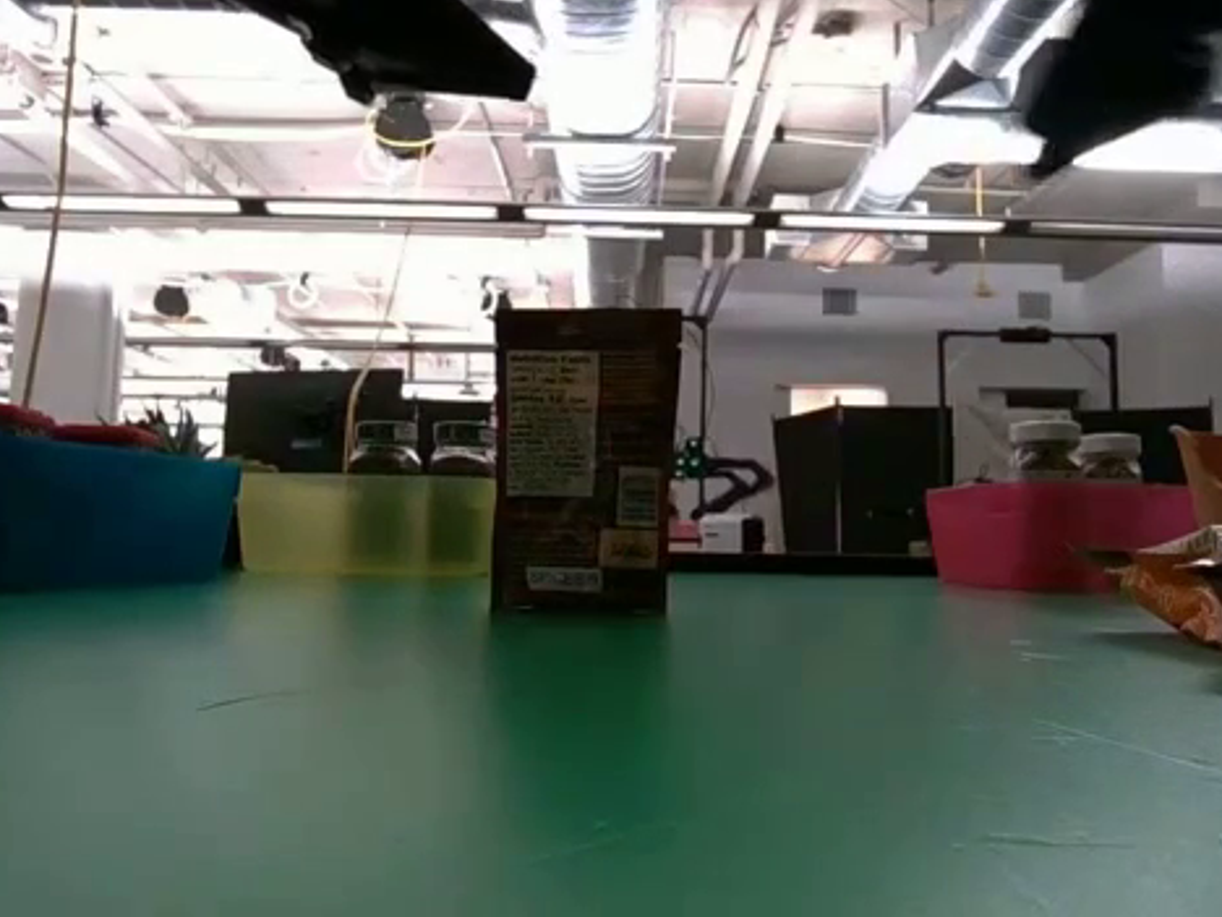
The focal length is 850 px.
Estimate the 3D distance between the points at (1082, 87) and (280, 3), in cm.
33.6
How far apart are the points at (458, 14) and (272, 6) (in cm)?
8.1
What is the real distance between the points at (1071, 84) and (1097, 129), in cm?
6.5
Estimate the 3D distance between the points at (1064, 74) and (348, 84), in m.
0.342
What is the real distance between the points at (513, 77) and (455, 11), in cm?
3.7
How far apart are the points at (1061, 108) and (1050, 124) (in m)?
0.006
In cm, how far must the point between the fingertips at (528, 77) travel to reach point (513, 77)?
1.5
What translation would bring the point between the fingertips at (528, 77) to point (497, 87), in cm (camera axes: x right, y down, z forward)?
-1.6, 0.3, 0.6
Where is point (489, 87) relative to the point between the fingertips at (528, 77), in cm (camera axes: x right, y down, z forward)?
-2.0, 0.3, 0.6
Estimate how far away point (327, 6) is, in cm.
33.4
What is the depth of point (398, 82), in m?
0.421
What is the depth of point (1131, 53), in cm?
31.1
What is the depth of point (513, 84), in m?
0.423
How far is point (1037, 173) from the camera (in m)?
0.382
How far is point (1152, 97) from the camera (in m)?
0.370
